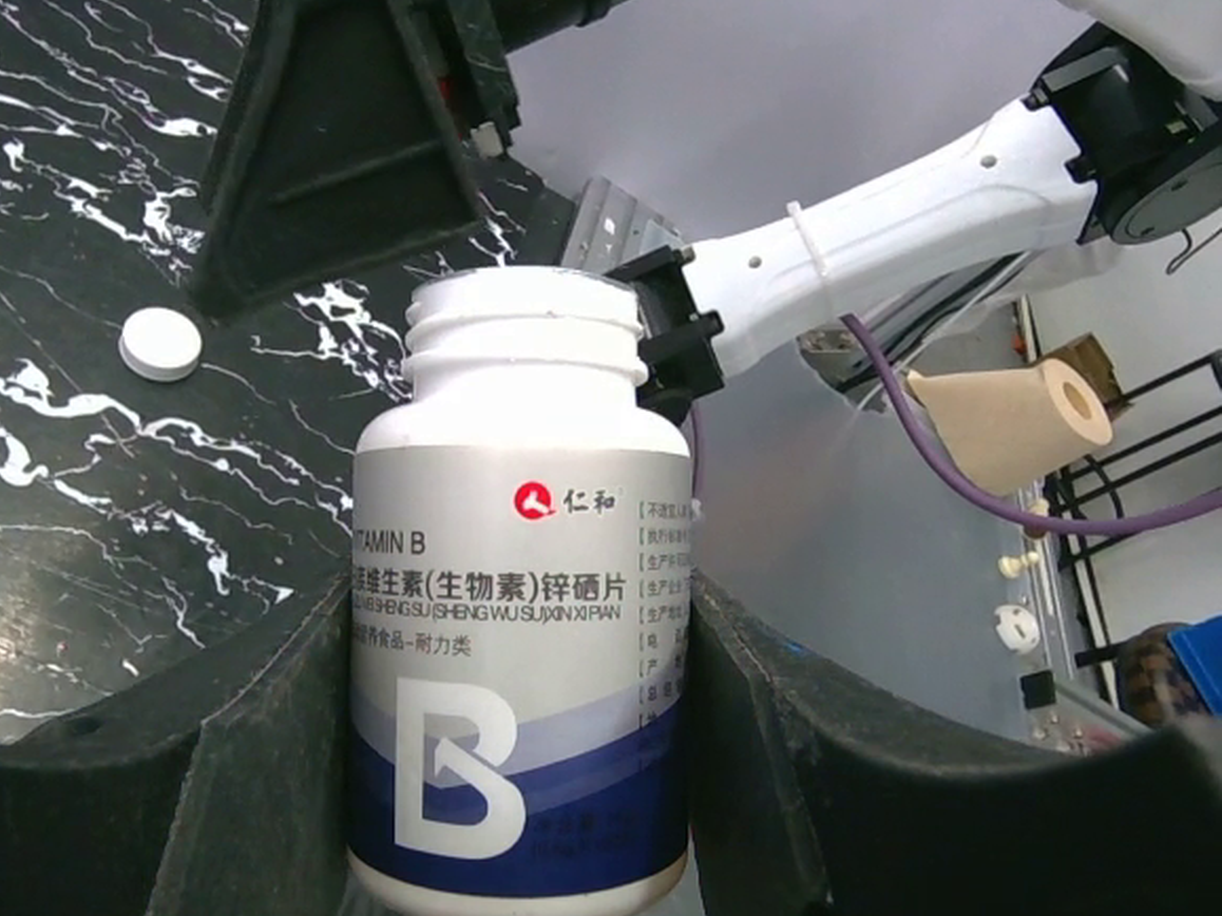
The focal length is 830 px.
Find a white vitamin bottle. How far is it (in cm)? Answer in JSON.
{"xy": [516, 619], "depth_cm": 10.1}
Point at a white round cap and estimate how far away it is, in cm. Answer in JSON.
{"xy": [161, 342], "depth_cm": 43.7}
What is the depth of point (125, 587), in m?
0.38
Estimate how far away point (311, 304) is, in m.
0.51
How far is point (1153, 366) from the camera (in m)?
2.48
